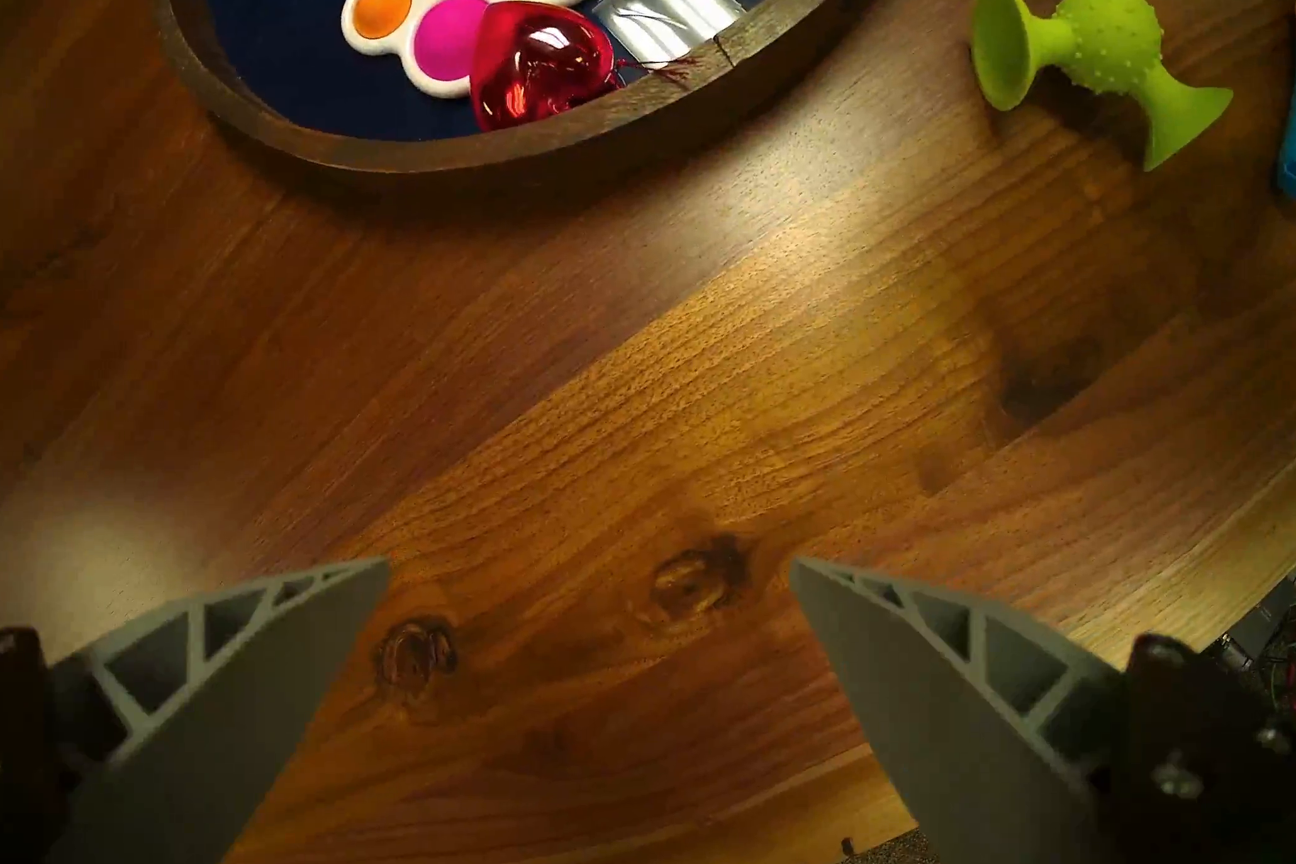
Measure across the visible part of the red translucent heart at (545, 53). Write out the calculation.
Physical size ~ 5.9 cm
Edges: (470, 72), (608, 39)
Apparent size = sqrt((608 - 470)**2 + (72 - 39)**2) = 142 px
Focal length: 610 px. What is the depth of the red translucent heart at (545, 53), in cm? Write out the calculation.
Distance = focal length * physical size / apparent size = 610 * 5.9 / 142 = 25.3 cm
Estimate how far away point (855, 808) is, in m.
0.244
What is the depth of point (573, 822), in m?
0.273
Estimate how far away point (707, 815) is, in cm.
25.9
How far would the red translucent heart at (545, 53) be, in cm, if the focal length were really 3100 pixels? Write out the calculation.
Distance = focal length * physical size / apparent size = 3100 * 5.9 / 142 = 128.8 cm
